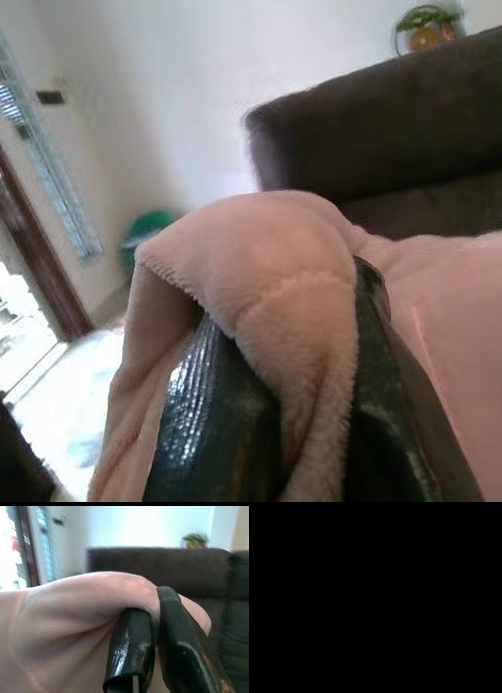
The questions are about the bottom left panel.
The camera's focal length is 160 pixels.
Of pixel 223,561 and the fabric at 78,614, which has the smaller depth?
fabric at 78,614
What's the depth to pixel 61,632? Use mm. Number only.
74
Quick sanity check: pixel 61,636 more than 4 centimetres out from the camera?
Yes.
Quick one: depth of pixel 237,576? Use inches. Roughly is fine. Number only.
27
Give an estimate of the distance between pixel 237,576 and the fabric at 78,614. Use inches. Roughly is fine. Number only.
32
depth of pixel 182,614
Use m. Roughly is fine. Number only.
0.06
